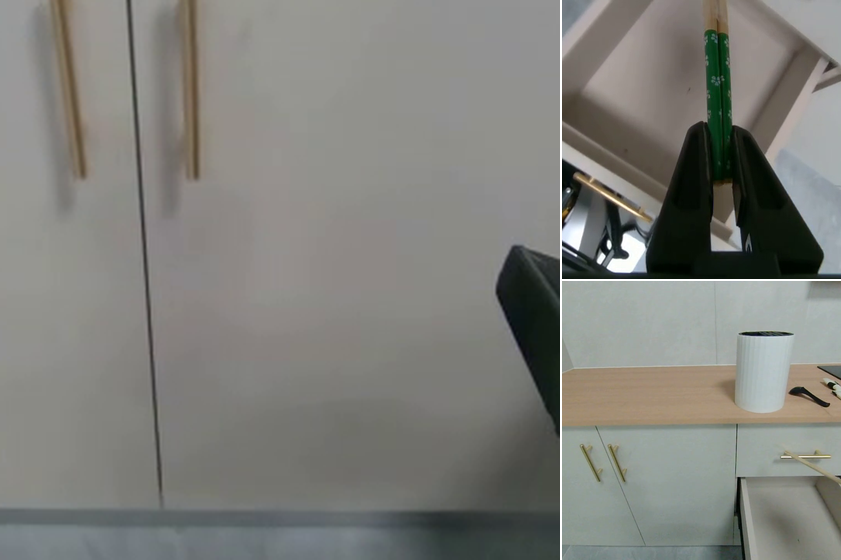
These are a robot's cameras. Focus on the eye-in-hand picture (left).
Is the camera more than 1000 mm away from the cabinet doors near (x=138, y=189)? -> nope
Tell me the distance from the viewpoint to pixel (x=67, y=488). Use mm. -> 810 mm
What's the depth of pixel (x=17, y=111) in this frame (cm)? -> 51.3 cm
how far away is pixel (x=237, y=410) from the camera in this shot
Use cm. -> 75.4 cm
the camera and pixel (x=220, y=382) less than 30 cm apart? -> nope
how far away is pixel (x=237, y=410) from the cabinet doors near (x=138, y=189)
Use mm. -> 285 mm
